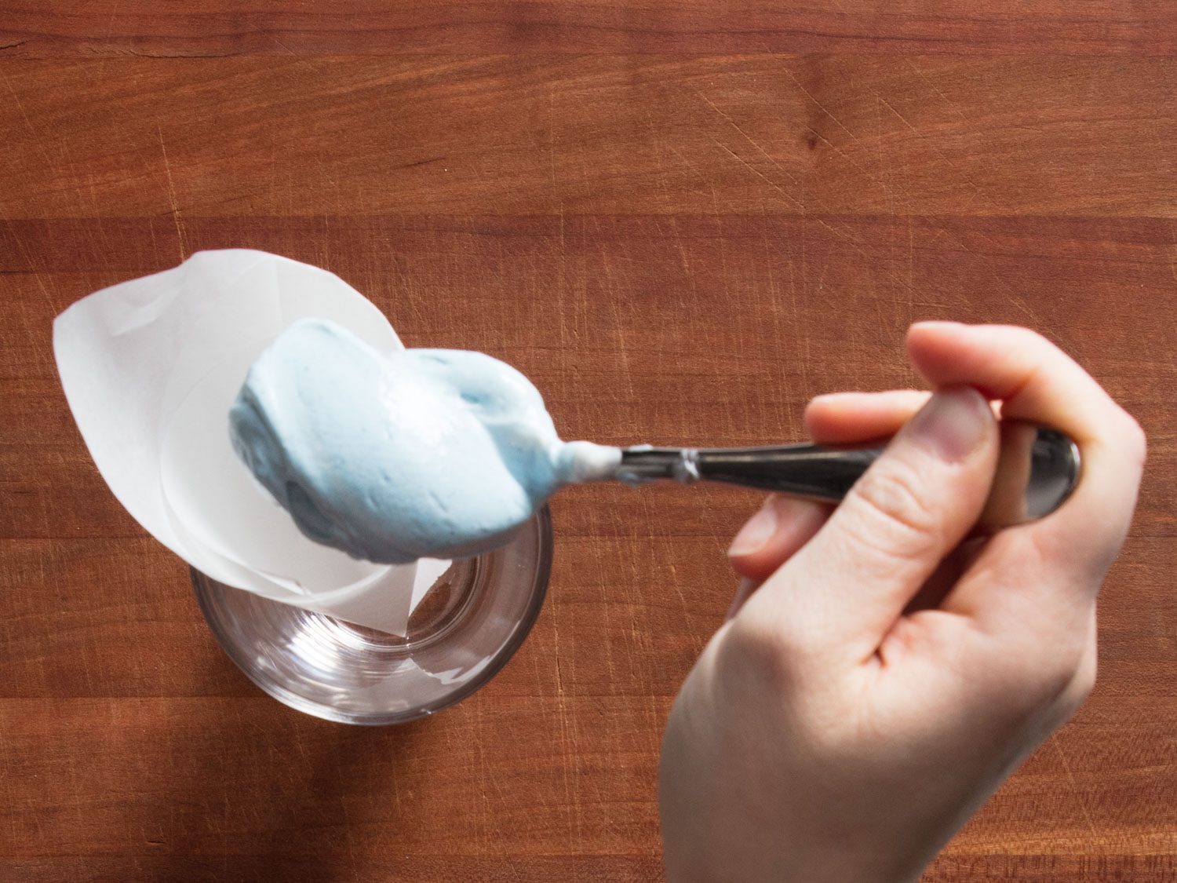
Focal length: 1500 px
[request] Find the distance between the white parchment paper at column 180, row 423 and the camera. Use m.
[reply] About 0.386 metres.
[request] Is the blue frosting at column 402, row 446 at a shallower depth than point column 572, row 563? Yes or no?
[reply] Yes.
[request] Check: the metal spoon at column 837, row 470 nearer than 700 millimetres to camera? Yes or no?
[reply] Yes.
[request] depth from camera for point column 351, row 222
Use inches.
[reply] About 16.0 inches.
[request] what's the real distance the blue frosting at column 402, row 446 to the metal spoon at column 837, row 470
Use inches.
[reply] About 3.8 inches.
